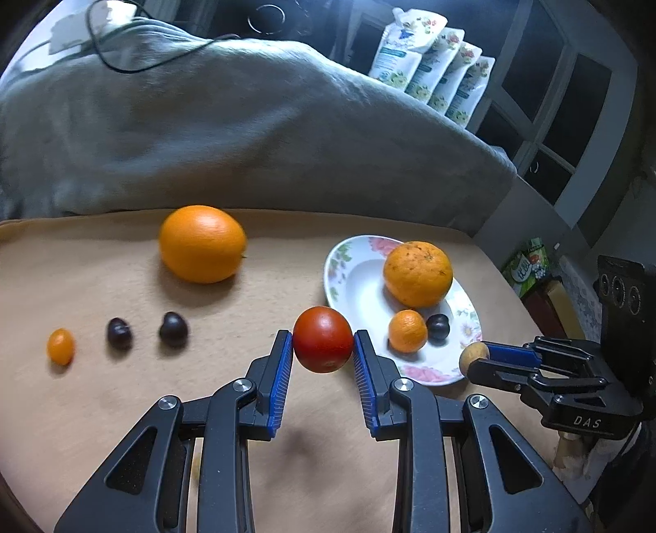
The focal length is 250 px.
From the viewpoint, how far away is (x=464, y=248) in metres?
0.411

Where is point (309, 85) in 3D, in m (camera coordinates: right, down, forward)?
(-0.012, -0.172, 0.186)

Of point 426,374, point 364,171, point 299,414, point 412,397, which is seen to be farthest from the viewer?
point 364,171

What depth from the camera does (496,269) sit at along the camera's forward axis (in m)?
0.413

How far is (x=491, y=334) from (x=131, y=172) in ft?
1.467

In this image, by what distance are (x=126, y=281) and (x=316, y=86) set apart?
0.807 ft

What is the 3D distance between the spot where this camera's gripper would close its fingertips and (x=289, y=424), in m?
0.073

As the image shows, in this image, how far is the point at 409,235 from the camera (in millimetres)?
357

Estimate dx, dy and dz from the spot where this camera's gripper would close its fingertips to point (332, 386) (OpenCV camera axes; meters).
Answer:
(0.007, 0.052, 0.046)

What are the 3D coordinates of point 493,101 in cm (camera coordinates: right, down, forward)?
(100.2, -100.0, 96.4)

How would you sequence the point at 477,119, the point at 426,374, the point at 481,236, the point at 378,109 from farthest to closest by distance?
the point at 477,119
the point at 481,236
the point at 378,109
the point at 426,374

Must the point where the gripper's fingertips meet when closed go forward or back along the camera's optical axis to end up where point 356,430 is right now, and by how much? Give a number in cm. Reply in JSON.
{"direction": "forward", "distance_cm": 2.5}

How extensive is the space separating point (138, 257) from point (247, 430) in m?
0.206

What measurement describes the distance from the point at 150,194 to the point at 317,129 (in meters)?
0.176

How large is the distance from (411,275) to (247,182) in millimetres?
182

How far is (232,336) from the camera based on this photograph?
180 millimetres

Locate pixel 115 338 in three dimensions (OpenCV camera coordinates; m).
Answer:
(-0.147, 0.046, 0.129)

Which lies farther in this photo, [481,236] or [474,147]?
[481,236]

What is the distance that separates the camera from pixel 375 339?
0.213 metres

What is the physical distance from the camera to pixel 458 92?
1.316 feet

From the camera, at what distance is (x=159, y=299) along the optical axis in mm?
176

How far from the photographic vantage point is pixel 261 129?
0.198 meters

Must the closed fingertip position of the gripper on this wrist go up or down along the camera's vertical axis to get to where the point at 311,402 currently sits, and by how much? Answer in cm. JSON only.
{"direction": "down", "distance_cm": 5.8}

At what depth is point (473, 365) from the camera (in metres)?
0.141

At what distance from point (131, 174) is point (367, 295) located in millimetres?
262

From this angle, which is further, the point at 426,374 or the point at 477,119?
the point at 477,119
